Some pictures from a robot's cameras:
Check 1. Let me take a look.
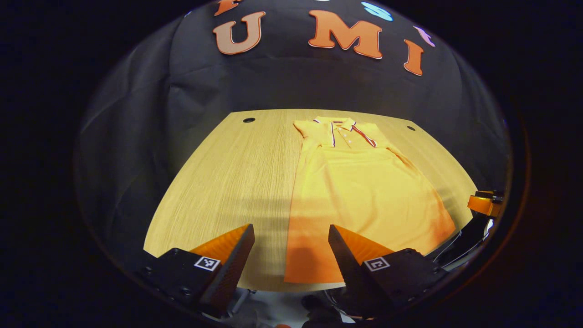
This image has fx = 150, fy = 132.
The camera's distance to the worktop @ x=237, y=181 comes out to 31.5 centimetres.
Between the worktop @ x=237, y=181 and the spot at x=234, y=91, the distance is 54.8 centimetres.
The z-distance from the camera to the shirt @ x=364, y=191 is 28.2 centimetres.
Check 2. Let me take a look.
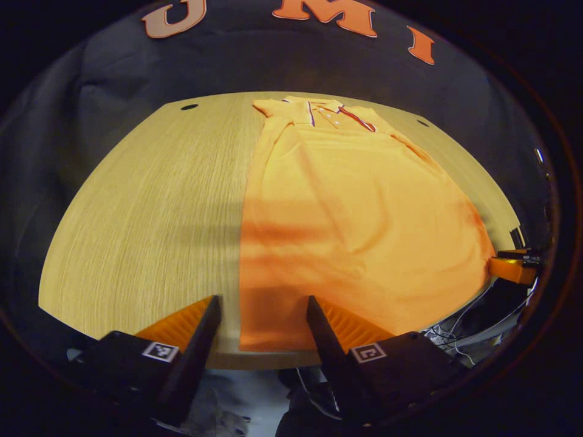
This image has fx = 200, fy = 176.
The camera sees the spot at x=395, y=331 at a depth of 13.0 centimetres.
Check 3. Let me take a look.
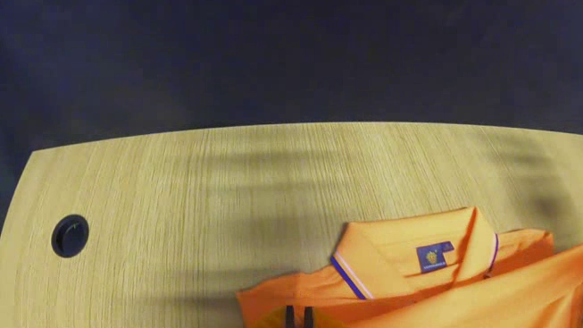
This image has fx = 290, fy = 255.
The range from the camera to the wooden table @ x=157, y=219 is 26.2 centimetres.
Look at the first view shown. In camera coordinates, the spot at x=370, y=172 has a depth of 32.7 centimetres.
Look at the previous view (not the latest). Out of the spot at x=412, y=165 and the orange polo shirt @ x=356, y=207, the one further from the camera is the spot at x=412, y=165.
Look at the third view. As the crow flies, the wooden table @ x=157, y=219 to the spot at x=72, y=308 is 15.2 centimetres.
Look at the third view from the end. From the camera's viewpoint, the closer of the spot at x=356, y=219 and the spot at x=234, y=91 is the spot at x=356, y=219.
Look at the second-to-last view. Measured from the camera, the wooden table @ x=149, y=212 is 18.7 centimetres away.
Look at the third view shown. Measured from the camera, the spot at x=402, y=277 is 22.4 centimetres away.
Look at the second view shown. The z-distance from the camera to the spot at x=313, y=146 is 29.4 centimetres.
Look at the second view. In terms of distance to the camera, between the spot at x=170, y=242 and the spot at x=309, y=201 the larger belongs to the spot at x=309, y=201.
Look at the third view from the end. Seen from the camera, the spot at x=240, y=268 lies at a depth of 8.7 centimetres.
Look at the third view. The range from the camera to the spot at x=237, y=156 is 31.5 centimetres.
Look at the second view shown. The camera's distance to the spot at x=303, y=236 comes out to 18.6 centimetres.
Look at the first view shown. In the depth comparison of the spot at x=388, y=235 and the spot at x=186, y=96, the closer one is the spot at x=388, y=235.
